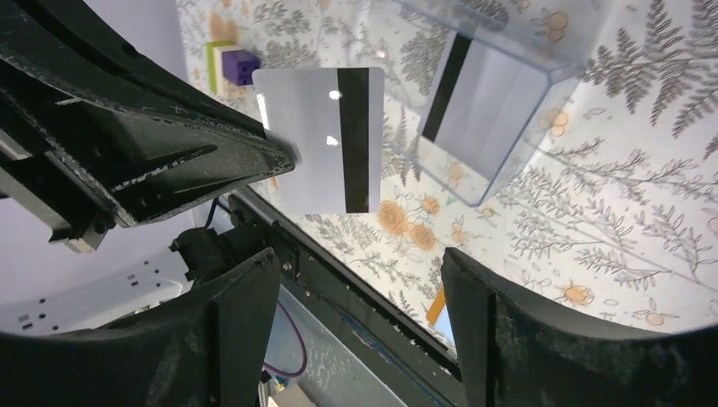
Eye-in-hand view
Pulled directly away from the camera, would the purple-and-green toy brick at (x=240, y=61) lead the way ahead of the white credit card at (x=323, y=102)?
Answer:
Yes
In an image editor, if I drag the gripper horizontally until it overlaps the purple-and-green toy brick at (x=240, y=61), which direction, left or right, do I drag?
Answer:
Left
